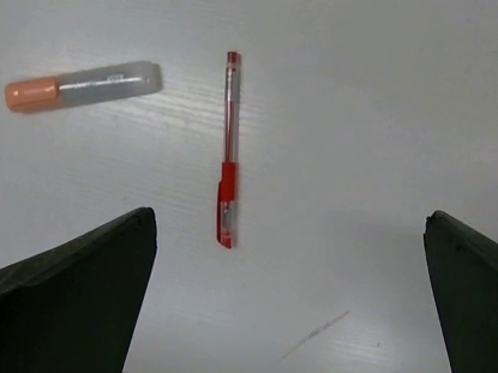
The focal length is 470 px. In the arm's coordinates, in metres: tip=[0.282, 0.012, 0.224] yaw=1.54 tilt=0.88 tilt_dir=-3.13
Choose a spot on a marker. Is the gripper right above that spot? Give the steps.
Marker: at (81, 88)
Where the gripper would land: (317, 187)
Error right in the picture ~ -0.183 m
Error up in the picture ~ 0.076 m
Picture right, in the arm's axes = (cos(yaw), sin(yaw)) = (cos(1.54), sin(1.54)) = (0.031, 1.000)
Picture up, in the arm's axes = (-sin(yaw), cos(yaw)) = (-1.000, 0.031)
Move = error right * picture right + error up * picture up = -0.183 * (0.031, 1.000) + 0.076 * (-1.000, 0.031) = (-0.082, -0.181) m
Target = tip + move = (0.282, 0.012) + (-0.082, -0.181) = (0.200, -0.169) m
Length of the move = sqrt((-0.082)**2 + (-0.181)**2) = 0.199 m
Lined up (within 0.02 m)? 0.199 >= 0.02, so no
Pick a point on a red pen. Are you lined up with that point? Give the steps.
Red pen: at (231, 151)
Where the gripper would land: (317, 187)
Error right in the picture ~ -0.065 m
Error up in the picture ~ 0.027 m
Picture right, in the arm's axes = (cos(yaw), sin(yaw)) = (cos(1.54), sin(1.54)) = (0.031, 1.000)
Picture up, in the arm's axes = (-sin(yaw), cos(yaw)) = (-1.000, 0.031)
Move = error right * picture right + error up * picture up = -0.065 * (0.031, 1.000) + 0.027 * (-1.000, 0.031) = (-0.029, -0.064) m
Target = tip + move = (0.282, 0.012) + (-0.029, -0.064) = (0.253, -0.052) m
Length of the move = sqrt((-0.029)**2 + (-0.064)**2) = 0.070 m
Lined up (within 0.02 m)? 0.070 >= 0.02, so no
